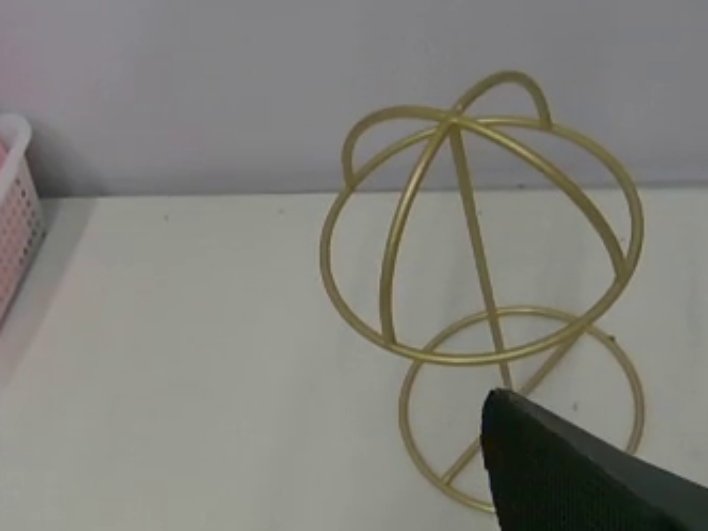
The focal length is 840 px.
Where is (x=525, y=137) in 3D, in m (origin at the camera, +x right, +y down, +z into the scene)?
(0.119, -0.090, 0.615)

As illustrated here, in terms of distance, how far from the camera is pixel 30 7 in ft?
1.958

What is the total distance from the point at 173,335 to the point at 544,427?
53.5 cm

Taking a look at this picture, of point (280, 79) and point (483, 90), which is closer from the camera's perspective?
point (483, 90)

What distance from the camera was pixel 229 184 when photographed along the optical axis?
2.370 ft

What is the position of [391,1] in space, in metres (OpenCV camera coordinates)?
(0.022, -0.166, 0.542)

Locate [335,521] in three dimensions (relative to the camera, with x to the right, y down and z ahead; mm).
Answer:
(-12, 158, 510)

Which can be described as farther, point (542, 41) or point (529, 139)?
point (529, 139)

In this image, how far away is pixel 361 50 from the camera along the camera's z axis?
0.578 m

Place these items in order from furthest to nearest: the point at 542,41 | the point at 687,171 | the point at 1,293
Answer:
the point at 1,293 → the point at 687,171 → the point at 542,41

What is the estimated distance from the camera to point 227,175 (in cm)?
71.2

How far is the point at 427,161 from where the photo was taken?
0.344m

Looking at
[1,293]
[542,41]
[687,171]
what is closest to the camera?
[542,41]

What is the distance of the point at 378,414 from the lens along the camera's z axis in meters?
0.549

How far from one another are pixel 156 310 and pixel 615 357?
0.339 m

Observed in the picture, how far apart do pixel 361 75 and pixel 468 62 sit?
74mm

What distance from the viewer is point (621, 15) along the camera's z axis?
52.2 cm

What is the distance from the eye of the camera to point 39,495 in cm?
57.0

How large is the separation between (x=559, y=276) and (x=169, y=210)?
0.334m

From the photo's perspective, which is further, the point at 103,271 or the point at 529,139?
the point at 103,271

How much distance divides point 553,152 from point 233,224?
0.256 m

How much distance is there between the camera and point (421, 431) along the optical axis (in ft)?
1.757

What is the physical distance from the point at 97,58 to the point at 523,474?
0.577m
